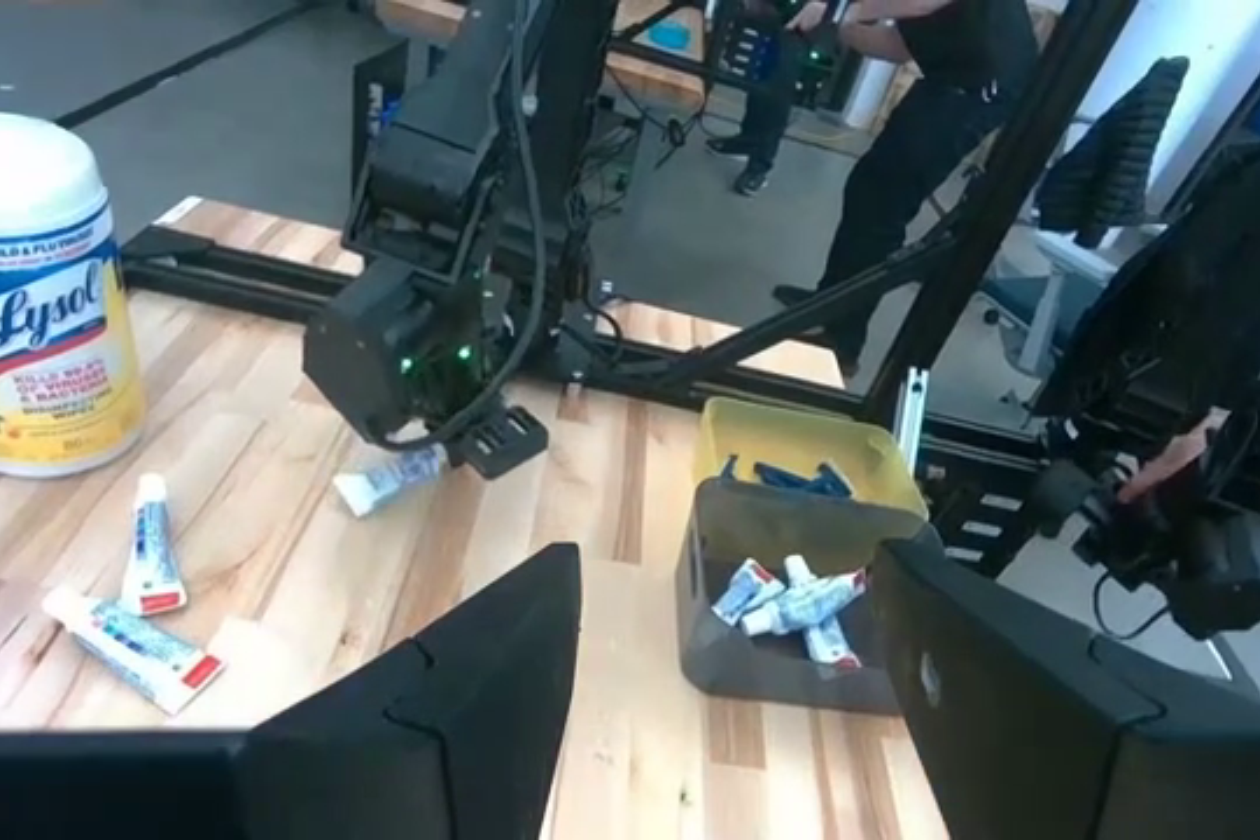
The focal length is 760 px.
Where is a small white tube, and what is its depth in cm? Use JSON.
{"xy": [369, 488], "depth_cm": 57.7}
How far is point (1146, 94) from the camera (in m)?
2.815
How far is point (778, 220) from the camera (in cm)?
348.0
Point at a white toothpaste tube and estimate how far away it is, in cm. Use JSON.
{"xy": [162, 663], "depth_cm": 42.9}
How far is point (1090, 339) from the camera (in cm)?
183.4
